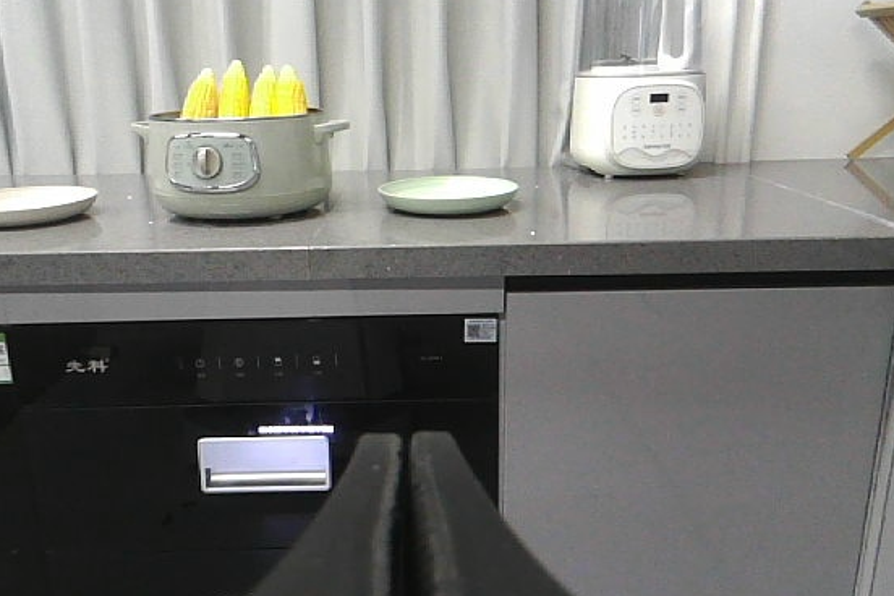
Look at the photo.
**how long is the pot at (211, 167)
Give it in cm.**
24.1

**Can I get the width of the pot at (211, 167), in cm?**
12.4

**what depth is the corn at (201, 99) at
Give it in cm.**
114.1

